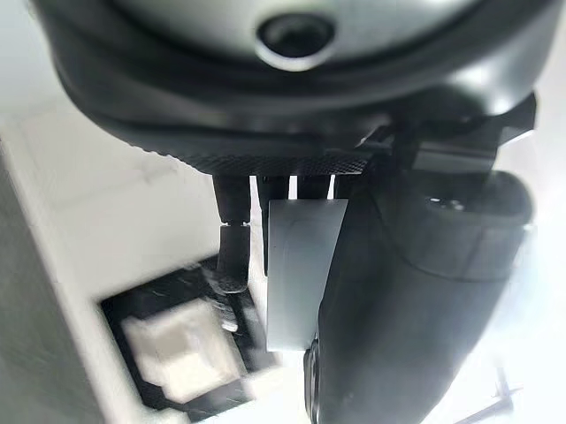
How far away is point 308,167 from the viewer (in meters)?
0.10

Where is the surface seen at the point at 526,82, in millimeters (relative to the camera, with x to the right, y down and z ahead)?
(40, -24, 46)

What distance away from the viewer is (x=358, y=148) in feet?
0.19

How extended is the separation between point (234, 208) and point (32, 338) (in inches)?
44.36

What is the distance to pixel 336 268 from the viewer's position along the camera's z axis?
0.252ft

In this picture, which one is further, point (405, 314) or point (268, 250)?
point (268, 250)

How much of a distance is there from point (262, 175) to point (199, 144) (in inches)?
2.08

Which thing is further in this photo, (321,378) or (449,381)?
(321,378)

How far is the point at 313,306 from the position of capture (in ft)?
0.35

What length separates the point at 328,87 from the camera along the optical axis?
0.05m

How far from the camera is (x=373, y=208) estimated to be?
0.06 m

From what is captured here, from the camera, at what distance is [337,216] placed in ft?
0.37

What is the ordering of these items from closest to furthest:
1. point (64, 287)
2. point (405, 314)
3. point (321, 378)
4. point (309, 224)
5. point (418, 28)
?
point (418, 28), point (405, 314), point (321, 378), point (309, 224), point (64, 287)

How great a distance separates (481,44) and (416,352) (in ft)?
0.21

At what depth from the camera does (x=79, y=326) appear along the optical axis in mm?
1003

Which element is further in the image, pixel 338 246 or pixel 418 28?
pixel 338 246

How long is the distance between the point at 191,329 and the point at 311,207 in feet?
3.17

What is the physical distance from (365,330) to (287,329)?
50 millimetres

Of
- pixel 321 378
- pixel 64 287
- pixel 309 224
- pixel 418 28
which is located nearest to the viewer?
pixel 418 28

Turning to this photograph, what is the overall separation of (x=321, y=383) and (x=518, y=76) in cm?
9.3

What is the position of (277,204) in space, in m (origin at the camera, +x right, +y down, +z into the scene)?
(-0.008, -0.008, 0.117)

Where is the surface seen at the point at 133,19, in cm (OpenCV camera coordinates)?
(-2.4, -3.0, 3.9)

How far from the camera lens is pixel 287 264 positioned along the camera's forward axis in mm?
110
